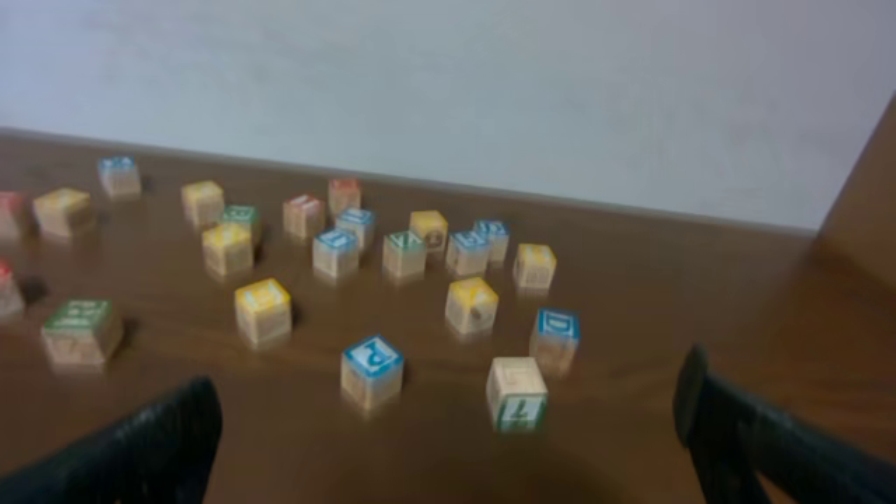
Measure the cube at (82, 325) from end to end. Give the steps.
Real span ≈ 4.2 cm
Edge pixels: (82, 300), (82, 366)
Span in pixels = 366 - 300 = 66 px
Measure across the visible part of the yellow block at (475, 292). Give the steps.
Real span ≈ 3.1 cm
Edge pixels: (455, 296), (491, 289)
Span in pixels = √((491 - 455)² + (296 - 289)²) = 37 px
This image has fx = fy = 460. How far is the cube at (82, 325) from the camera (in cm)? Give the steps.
Distance = focal length · real span / span in pixels = 460 · 4.2 / 66 = 29.3 cm
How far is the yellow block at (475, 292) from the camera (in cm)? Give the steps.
Distance = focal length · real span / span in pixels = 460 · 3.1 / 37 = 38.5 cm
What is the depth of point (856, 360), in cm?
40.3
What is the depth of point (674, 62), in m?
0.541
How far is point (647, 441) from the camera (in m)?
0.299
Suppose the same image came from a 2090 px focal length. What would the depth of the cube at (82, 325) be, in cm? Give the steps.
Distance = focal length · real span / span in pixels = 2090 · 4.2 / 66 = 133.0 cm
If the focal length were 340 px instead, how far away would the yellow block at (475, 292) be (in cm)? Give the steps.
Distance = focal length · real span / span in pixels = 340 · 3.1 / 37 = 28.5 cm
